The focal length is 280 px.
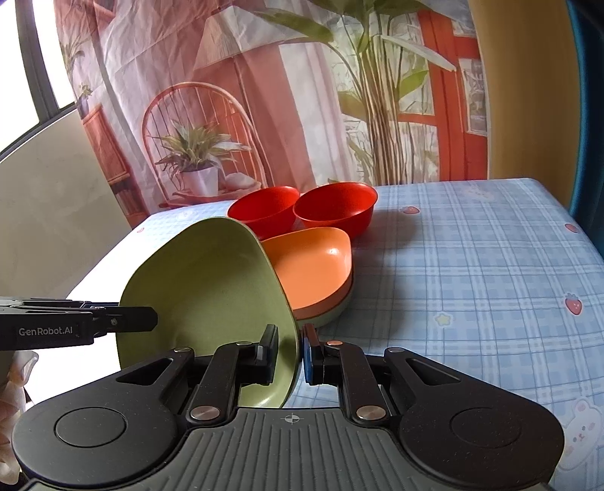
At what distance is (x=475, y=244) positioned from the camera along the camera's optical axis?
1.015 ft

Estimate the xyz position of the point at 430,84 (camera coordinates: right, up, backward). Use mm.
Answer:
(265, 343, -410)

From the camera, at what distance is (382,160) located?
562 mm

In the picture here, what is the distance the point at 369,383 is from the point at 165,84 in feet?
2.72

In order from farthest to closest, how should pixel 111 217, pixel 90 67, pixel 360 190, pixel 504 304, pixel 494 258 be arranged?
pixel 111 217
pixel 90 67
pixel 360 190
pixel 494 258
pixel 504 304

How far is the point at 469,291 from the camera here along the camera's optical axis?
0.26m

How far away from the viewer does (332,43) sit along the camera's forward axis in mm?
427

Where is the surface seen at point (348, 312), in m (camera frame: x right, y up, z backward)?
(0.059, -0.050, -0.288)

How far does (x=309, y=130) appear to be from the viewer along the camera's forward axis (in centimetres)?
58.0

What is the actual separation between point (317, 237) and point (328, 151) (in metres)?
0.33

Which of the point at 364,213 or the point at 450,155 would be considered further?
the point at 450,155

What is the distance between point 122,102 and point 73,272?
2.616ft

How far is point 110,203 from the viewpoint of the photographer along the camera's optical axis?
41.48 inches

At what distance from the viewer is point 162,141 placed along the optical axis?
28.86 inches

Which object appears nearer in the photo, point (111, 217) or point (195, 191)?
point (195, 191)

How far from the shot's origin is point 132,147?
79.5cm

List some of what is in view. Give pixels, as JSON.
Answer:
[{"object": "tilted green plastic plate", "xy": [211, 287]}]

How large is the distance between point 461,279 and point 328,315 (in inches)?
6.25
